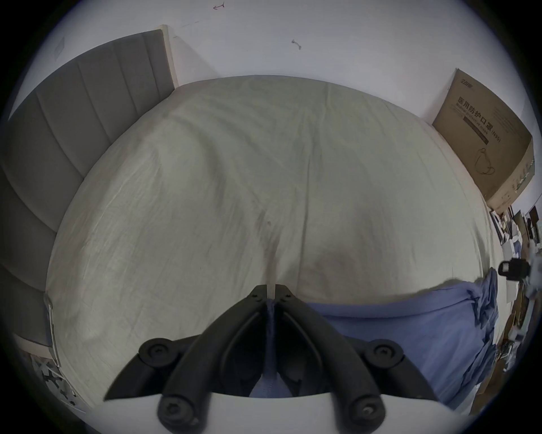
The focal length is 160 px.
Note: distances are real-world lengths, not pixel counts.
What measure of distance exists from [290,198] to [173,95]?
0.69m

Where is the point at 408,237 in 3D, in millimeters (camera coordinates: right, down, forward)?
(184, 26, 162)

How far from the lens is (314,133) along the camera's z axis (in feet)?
0.84

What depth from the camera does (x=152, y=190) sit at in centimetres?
18.6

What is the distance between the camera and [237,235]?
15.9 centimetres

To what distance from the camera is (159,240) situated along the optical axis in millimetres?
152

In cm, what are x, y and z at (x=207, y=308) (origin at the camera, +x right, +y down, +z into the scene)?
(-5.8, 8.2, 12.2)

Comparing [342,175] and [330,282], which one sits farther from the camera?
[342,175]

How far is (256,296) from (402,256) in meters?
0.18

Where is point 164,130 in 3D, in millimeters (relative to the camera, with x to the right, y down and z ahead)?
(-239, -194, 272)

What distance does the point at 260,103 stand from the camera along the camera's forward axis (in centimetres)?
32.4

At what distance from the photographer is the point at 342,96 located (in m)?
0.42

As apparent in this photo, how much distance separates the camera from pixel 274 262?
0.482 ft

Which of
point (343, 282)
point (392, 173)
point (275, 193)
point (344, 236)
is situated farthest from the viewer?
point (392, 173)

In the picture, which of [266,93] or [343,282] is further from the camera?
[266,93]

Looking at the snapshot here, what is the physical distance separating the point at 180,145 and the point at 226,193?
15.7 centimetres

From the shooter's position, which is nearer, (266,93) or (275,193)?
(275,193)

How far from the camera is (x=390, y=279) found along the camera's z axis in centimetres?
13.7

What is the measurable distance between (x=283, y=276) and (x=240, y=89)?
542 millimetres

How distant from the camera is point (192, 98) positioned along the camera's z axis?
382mm

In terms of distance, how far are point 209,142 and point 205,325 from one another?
0.844ft

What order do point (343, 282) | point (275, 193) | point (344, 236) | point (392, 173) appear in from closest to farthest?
point (343, 282)
point (344, 236)
point (275, 193)
point (392, 173)

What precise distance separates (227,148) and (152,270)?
0.20m
